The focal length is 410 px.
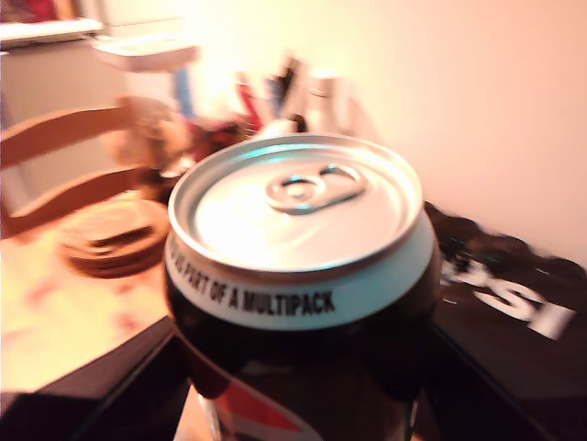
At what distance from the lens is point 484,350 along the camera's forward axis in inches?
3.75

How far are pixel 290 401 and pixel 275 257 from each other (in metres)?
0.027

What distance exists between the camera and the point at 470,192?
1.966ft

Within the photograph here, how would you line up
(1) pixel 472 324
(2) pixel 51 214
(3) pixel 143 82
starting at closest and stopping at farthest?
1. (1) pixel 472 324
2. (3) pixel 143 82
3. (2) pixel 51 214

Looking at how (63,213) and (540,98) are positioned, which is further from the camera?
(63,213)

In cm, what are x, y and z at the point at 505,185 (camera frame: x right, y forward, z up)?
(27.5, 55.7, 5.0)

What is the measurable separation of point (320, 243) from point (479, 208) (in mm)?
582

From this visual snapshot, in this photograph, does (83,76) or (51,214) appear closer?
(51,214)

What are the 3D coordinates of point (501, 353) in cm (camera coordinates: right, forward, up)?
(4.5, 9.4, -2.9)

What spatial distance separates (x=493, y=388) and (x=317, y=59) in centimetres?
70.4

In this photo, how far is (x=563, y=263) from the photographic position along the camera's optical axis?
1.667 ft

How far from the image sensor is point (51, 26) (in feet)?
5.371

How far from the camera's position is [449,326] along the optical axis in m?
0.108

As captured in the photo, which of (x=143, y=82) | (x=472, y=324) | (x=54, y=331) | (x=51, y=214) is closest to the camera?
(x=472, y=324)

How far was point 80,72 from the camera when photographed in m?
1.746

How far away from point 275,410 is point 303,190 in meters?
0.044

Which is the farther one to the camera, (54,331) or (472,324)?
(54,331)

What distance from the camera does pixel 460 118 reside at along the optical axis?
56.7 cm

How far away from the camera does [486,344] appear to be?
0.098 m

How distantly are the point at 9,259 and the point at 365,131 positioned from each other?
62.8cm

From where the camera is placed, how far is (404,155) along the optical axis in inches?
26.01

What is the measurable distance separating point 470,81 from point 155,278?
1.755 feet

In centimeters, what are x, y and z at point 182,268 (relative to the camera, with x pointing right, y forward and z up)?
(-2.2, 7.8, -0.9)
